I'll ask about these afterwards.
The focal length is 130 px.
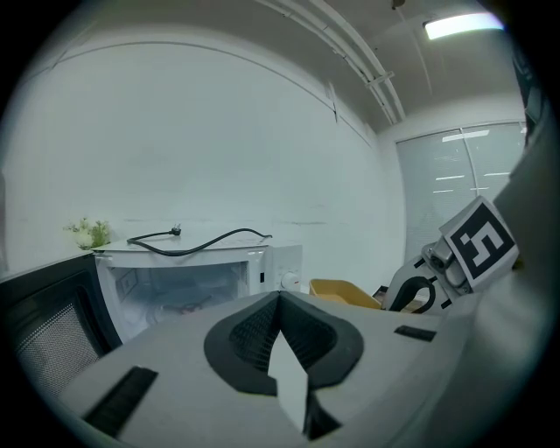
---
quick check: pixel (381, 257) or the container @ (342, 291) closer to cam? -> container @ (342, 291)
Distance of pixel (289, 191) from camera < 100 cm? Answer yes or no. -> yes
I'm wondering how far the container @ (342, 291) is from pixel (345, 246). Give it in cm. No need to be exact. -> 87
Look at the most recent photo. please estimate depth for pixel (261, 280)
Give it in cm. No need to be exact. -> 29
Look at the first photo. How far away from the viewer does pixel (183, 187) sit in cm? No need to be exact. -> 44
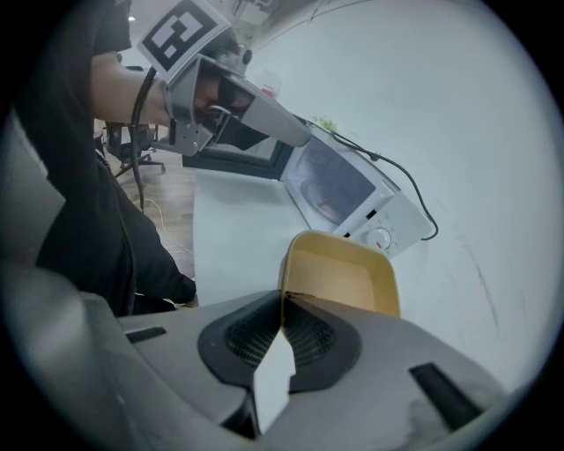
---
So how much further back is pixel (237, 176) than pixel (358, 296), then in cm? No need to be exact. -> 27
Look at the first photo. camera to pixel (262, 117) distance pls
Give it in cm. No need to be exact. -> 63
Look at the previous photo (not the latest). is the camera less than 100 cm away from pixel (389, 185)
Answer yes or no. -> no
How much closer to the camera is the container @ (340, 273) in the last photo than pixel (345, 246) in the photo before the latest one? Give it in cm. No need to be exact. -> 88
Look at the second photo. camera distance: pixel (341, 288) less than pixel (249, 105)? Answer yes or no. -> no
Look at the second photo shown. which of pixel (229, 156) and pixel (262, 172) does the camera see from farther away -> pixel (262, 172)
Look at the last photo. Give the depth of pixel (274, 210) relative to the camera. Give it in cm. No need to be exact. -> 40
